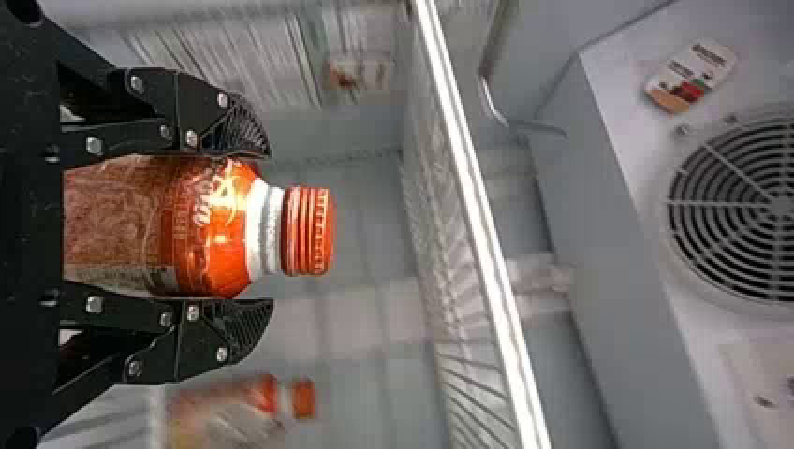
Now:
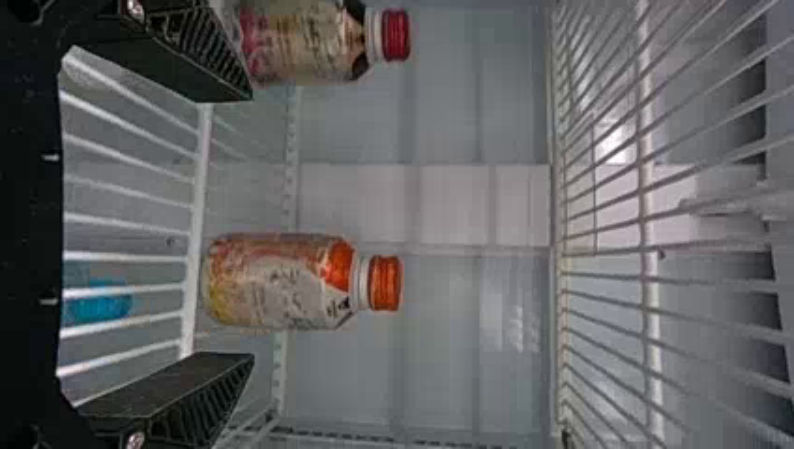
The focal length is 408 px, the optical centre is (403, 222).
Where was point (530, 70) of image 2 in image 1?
[392, 209]
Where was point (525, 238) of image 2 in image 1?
[409, 335]
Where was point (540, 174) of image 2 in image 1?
[411, 285]
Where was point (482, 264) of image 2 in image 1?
[382, 361]
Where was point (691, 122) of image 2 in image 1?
[505, 230]
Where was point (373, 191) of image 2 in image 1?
[289, 321]
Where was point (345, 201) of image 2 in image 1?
[268, 333]
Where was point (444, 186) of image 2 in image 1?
[343, 307]
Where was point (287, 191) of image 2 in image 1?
hidden
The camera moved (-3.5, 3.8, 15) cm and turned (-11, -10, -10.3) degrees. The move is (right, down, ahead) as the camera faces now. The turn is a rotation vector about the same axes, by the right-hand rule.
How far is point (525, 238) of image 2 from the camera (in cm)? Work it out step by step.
In image 1: (409, 335)
Lens distortion: small
With the camera's turn undone = (409, 335) rotated by (11, 10, 10.3) degrees = (466, 261)
Parallax in x = 466 - 525 = -59 px
Pixels from centre = 466 - 403 = 63 px
Depth = (focal length * move right - pixels from centre * move ahead) / parallax = (408 * (-3.5) - 63 * 15) / (-59) = (-1428 - 945) / (-59) = -2373 / (-59) = 40.2 cm
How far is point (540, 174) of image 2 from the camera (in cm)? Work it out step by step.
In image 1: (411, 285)
Lens distortion: small
With the camera's turn undone = (411, 285) rotated by (11, 10, 10.3) degrees = (478, 214)
Parallax in x = 478 - 540 = -62 px
Pixels from centre = 478 - 403 = 75 px
Depth = (focal length * move right - pixels from centre * move ahead) / parallax = (408 * (-3.5) - 75 * 15) / (-62) = (-1428 - 1125) / (-62) = -2553 / (-62) = 41.2 cm
